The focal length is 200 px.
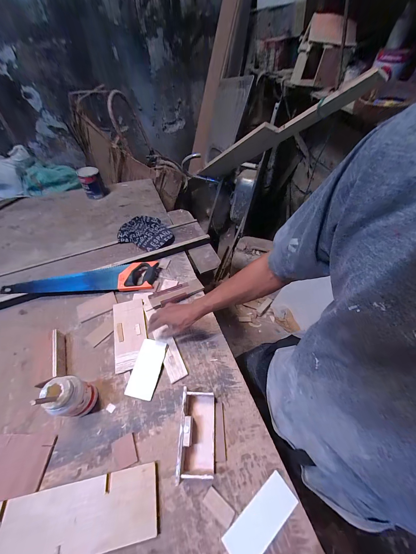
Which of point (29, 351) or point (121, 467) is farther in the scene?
point (29, 351)

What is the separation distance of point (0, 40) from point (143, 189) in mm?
1405

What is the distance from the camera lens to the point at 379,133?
8.11 inches

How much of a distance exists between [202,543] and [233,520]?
7.2 centimetres

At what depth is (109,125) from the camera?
180.4cm

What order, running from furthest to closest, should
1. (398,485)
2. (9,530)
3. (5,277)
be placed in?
(5,277)
(9,530)
(398,485)

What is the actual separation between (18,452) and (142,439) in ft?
0.939

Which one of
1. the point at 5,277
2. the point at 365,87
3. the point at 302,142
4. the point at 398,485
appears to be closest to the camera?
the point at 398,485

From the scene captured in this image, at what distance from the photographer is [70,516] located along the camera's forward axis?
421 mm

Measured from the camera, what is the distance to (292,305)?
142.5 cm

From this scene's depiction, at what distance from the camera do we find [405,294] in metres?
0.178

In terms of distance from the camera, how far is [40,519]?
1.373 ft

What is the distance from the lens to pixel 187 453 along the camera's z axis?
0.477 metres

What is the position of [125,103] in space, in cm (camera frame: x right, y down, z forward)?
(-54.3, -114.4, 134.2)

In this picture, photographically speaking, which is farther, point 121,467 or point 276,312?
point 276,312

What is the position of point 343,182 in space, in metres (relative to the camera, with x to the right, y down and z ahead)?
(0.157, -0.111, 0.237)

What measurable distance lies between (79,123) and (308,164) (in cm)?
139.2

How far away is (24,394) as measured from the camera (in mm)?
565

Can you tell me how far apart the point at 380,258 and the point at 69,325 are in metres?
0.820

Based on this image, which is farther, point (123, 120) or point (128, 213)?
point (123, 120)

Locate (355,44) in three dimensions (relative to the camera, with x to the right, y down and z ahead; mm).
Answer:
(556, -875, 765)

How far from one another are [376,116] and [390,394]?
145.6 centimetres

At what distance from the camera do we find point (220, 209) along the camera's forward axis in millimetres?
1455
